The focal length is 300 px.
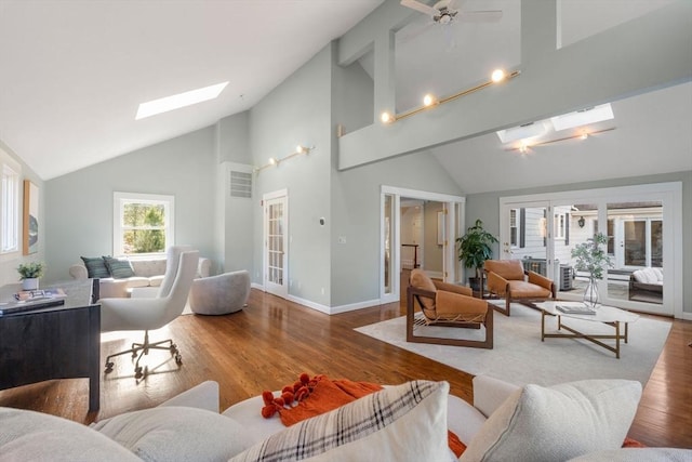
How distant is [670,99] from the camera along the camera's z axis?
3.72 m

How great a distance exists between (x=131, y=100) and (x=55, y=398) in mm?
2875

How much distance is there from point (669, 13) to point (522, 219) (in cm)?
498

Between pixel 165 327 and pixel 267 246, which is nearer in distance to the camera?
pixel 165 327

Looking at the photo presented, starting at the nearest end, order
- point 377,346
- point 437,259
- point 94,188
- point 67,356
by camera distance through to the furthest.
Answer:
point 67,356 < point 377,346 < point 94,188 < point 437,259

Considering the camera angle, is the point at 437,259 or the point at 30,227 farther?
the point at 437,259

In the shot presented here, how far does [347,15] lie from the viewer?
4199mm

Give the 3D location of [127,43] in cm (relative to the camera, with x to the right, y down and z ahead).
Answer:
(-164, -140, 228)

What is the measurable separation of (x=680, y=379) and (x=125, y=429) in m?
4.00

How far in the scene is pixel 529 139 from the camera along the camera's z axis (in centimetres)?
520

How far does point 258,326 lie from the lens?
4.07 meters

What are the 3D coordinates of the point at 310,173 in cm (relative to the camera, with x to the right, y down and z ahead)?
(-60, -98, 518)

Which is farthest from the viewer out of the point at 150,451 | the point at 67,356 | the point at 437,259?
the point at 437,259

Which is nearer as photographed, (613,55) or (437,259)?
(613,55)

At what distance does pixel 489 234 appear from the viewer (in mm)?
6770

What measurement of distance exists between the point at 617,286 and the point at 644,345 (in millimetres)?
2310

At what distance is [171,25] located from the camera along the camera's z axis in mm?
2395

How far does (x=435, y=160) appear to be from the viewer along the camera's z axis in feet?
21.6

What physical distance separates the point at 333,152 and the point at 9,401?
4.20 metres

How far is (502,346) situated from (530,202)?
406 cm

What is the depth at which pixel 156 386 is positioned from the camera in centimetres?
246

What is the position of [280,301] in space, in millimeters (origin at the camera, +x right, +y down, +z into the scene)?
(-1200, 1289, 5574)

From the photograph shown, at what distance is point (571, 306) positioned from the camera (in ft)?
11.5
